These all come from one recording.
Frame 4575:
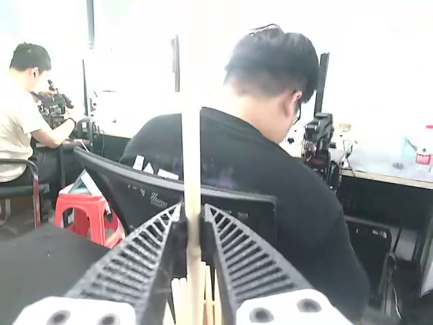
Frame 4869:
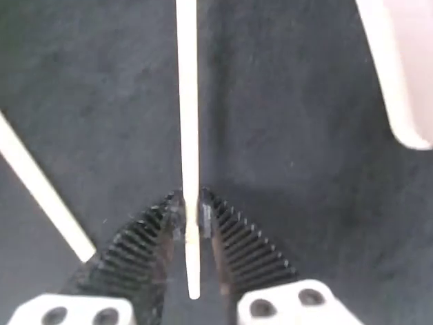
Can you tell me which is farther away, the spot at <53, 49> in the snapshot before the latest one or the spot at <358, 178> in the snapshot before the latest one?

spot at <53, 49> in the snapshot before the latest one

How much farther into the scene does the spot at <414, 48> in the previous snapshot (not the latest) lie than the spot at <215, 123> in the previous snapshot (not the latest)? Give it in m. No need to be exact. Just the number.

0.9

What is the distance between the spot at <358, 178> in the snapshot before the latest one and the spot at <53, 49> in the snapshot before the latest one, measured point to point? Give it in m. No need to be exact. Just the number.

2.0

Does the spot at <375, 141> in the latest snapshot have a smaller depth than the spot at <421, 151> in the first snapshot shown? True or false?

true

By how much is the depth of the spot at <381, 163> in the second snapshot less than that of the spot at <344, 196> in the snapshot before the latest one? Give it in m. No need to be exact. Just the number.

1.4

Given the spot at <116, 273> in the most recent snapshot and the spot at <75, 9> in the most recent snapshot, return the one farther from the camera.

spot at <75, 9> in the most recent snapshot

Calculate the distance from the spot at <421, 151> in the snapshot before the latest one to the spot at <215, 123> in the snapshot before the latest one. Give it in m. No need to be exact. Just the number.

1.4

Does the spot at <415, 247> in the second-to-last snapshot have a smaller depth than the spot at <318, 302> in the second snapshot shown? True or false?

false

